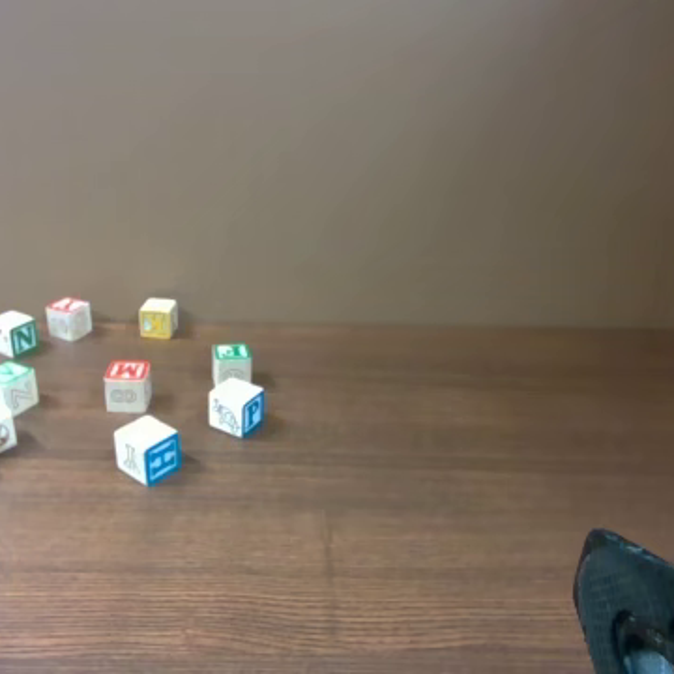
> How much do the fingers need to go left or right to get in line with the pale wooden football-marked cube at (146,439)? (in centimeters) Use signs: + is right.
-9.1
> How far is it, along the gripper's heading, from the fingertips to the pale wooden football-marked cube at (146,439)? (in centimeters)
25.9
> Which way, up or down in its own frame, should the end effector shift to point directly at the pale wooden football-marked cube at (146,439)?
down
